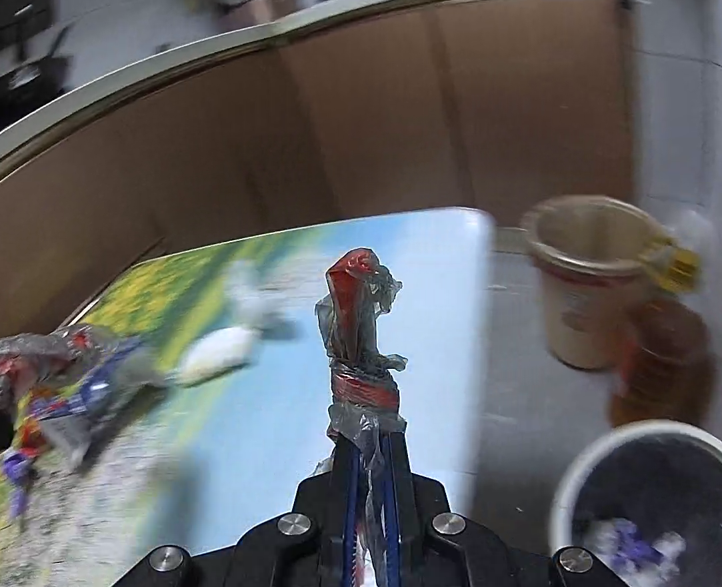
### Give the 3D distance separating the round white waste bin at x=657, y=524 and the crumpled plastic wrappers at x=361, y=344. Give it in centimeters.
approx 53.5 cm

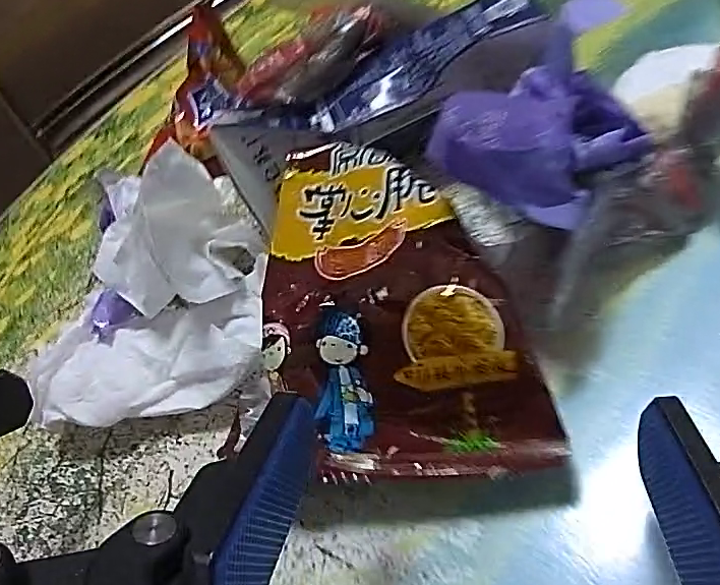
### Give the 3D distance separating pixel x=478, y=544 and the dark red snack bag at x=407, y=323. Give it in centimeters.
approx 5.9 cm

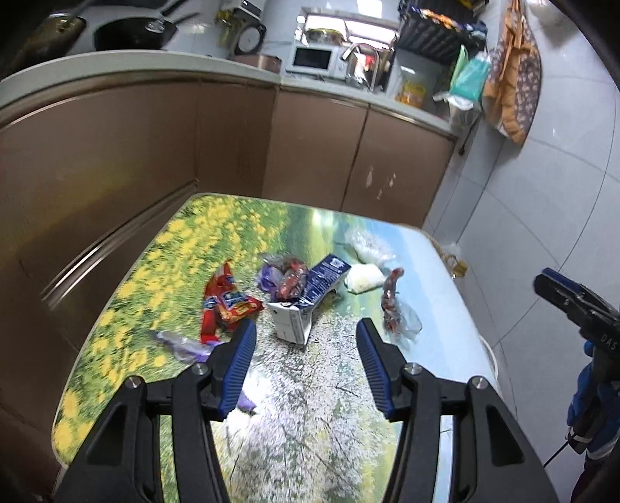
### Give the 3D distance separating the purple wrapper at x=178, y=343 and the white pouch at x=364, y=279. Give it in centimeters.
approx 27.7 cm

